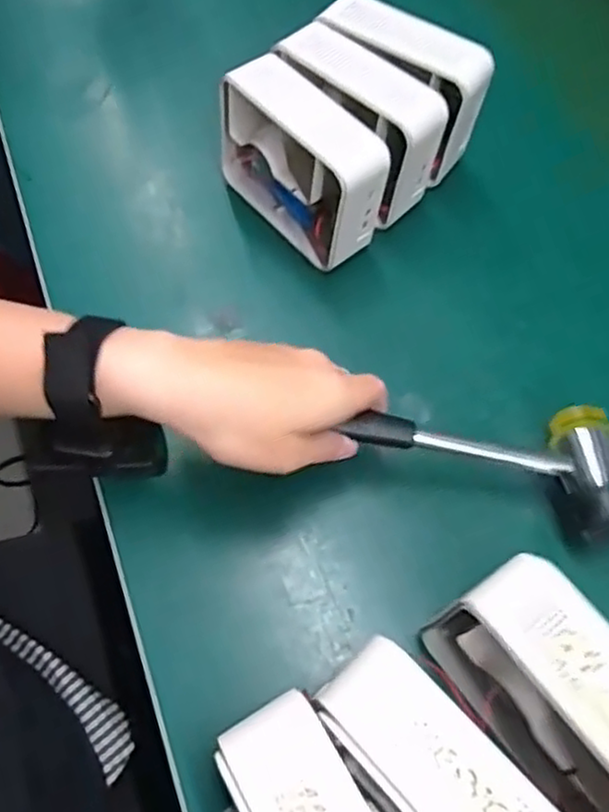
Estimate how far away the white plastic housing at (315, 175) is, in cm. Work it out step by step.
Edge pixels: (221, 83), (376, 228)
Real size ≈ 14.6 cm
Size in the image = √((376 − 221)² + (228 − 83)²) = 212 px
Focal length ≈ 690 px
Depth = focal length × real size / size in the image = 690 × 14.6 / 212 = 47.5 cm
